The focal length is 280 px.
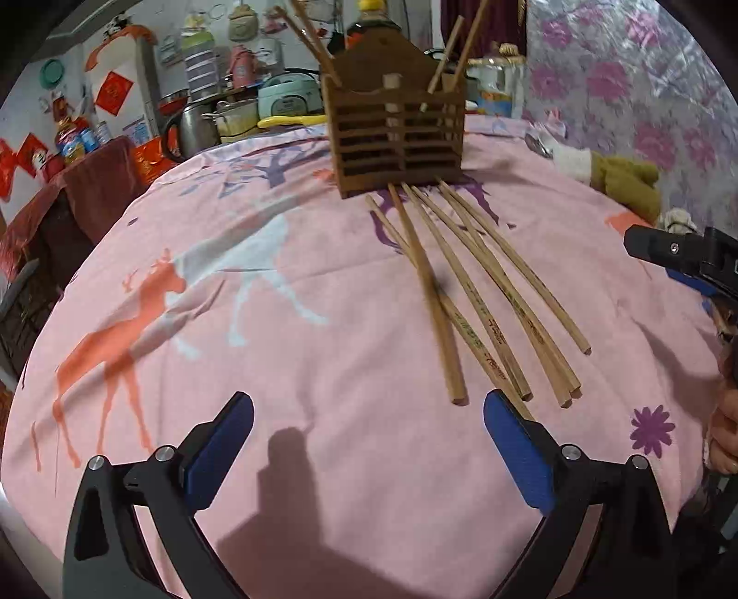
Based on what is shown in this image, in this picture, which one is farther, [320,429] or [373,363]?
[373,363]

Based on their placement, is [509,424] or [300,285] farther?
[300,285]

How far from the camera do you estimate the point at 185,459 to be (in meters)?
0.06

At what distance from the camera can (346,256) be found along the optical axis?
0.686ft

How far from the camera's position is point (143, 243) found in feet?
0.87

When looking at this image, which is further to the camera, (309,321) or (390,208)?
(390,208)

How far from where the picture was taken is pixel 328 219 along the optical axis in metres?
0.25

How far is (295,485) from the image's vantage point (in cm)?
10.3

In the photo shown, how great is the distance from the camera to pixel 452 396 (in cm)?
12.8

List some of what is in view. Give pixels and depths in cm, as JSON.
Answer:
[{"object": "wooden chopstick holder", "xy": [395, 134], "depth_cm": 25.0}, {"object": "loose chopsticks", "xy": [475, 297], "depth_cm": 17.1}, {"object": "pink tablecloth", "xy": [277, 323], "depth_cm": 16.8}]

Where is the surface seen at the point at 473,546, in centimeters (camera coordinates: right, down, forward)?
(4.1, 9.3, 8.0)

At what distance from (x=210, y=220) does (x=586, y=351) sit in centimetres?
36.8

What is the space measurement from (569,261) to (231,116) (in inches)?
38.87

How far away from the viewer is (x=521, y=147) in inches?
17.45

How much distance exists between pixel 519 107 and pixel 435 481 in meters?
0.94

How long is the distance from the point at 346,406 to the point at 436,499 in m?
0.06

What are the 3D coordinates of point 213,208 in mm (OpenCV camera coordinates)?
(-196, -132, 297)

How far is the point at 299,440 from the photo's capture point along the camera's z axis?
0.388ft
